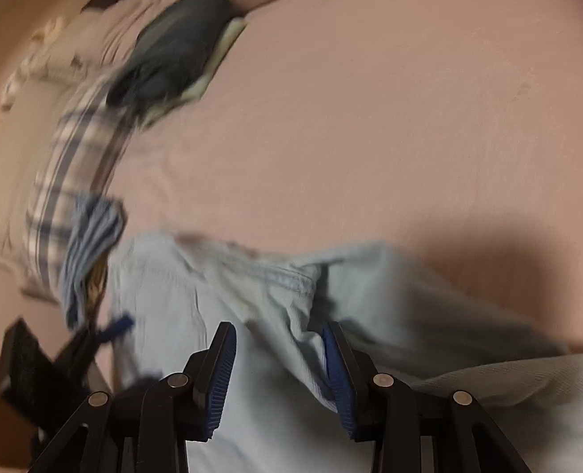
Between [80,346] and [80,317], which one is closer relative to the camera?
[80,346]

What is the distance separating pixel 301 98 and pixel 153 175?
0.233 metres

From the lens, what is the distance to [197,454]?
0.454 ft

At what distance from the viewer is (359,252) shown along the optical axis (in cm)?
11.3

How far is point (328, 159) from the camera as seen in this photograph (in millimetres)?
163

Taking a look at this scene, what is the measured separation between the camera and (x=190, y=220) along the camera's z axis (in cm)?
23.2

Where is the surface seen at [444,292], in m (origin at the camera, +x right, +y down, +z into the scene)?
(0.059, 0.020, 0.093)

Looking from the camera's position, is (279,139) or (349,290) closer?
(349,290)

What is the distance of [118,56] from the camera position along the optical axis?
20.62 inches

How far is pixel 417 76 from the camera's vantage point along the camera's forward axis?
143 mm

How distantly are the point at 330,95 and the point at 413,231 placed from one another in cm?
12.3

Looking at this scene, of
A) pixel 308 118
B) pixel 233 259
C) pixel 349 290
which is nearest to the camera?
pixel 349 290

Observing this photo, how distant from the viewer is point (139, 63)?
30.8cm

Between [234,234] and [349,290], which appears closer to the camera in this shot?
[349,290]

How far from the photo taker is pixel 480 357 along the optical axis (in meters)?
0.079

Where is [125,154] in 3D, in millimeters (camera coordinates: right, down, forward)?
(-342, -179, 480)

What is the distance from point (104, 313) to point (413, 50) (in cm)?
46.6

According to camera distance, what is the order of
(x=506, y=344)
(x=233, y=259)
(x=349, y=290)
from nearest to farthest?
(x=506, y=344), (x=349, y=290), (x=233, y=259)

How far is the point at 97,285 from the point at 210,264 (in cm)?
31.3

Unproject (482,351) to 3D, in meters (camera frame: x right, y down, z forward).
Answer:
(0.074, 0.042, 0.079)

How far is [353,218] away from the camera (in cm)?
13.9

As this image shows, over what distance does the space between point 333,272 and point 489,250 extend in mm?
72

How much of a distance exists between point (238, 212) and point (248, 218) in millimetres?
14
